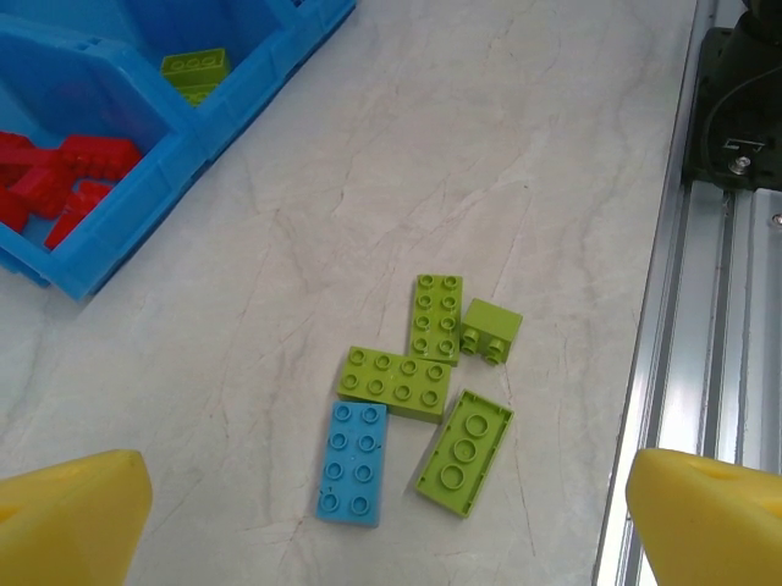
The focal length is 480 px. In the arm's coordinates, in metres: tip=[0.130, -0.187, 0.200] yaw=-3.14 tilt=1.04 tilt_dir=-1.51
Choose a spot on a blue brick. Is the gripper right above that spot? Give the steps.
Blue brick: at (348, 499)
Where the gripper would land: (422, 559)
Gap right in the picture: about -0.037 m
Gap up in the picture: about 0.027 m
Picture right, in the arm's axes = (cos(yaw), sin(yaw)) = (cos(-3.14), sin(-3.14)) = (-1.000, -0.002)
Picture up, in the arm's axes = (-sin(yaw), cos(yaw)) = (0.002, -1.000)
Move = gap right * picture right + gap up * picture up = -0.037 * (-1.000, -0.002) + 0.027 * (0.002, -1.000) = (0.037, -0.027) m
New position = tip + move = (0.130, -0.187) + (0.037, -0.027) = (0.167, -0.214) m
Distance to move = sqrt(0.037^2 + (-0.027)^2) = 0.046 m
Lined up (within 0.02 m)? 0.046 >= 0.02, so no
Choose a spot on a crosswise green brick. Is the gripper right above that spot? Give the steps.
Crosswise green brick: at (490, 326)
Where the gripper would land: (422, 559)
Gap right in the picture: about 0.047 m
Gap up in the picture: about 0.118 m
Picture right, in the arm's axes = (cos(yaw), sin(yaw)) = (cos(-3.14), sin(-3.14)) = (-1.000, -0.002)
Picture up, in the arm's axes = (-sin(yaw), cos(yaw)) = (0.002, -1.000)
Move = gap right * picture right + gap up * picture up = 0.047 * (-1.000, -0.002) + 0.118 * (0.002, -1.000) = (-0.047, -0.118) m
New position = tip + move = (0.130, -0.187) + (-0.047, -0.118) = (0.083, -0.305) m
Distance to move = sqrt((-0.047)^2 + (-0.118)^2) = 0.127 m
Lined up (within 0.02 m)? 0.127 >= 0.02, so no
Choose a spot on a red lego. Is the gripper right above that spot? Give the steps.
Red lego: at (95, 158)
Where the gripper would land: (422, 559)
Gap right in the picture: about -0.259 m
Gap up in the picture: about 0.297 m
Picture right, in the arm's axes = (cos(yaw), sin(yaw)) = (cos(-3.14), sin(-3.14)) = (-1.000, -0.002)
Picture up, in the arm's axes = (-sin(yaw), cos(yaw)) = (0.002, -1.000)
Move = gap right * picture right + gap up * picture up = -0.259 * (-1.000, -0.002) + 0.297 * (0.002, -1.000) = (0.260, -0.296) m
New position = tip + move = (0.130, -0.187) + (0.260, -0.296) = (0.390, -0.483) m
Distance to move = sqrt(0.260^2 + (-0.296)^2) = 0.394 m
Lined up (within 0.02 m)? 0.394 >= 0.02, so no
